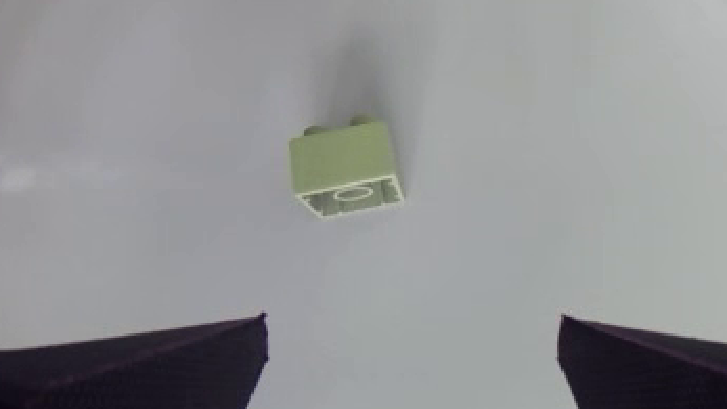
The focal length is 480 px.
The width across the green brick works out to 33 millimeters.
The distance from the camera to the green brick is 144 millimeters.
